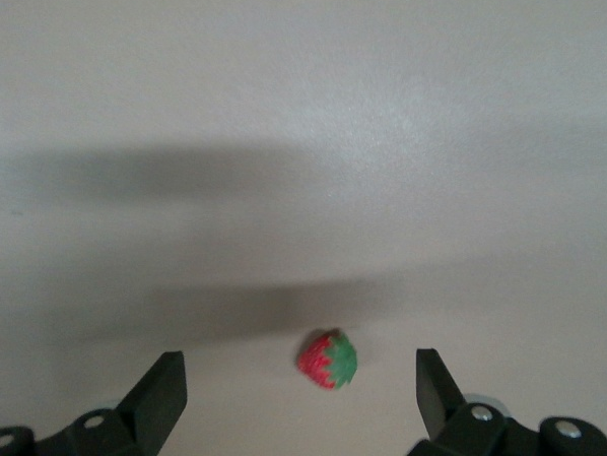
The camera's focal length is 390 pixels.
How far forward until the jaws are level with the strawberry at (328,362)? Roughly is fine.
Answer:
2in or so.
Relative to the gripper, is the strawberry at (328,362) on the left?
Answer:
No
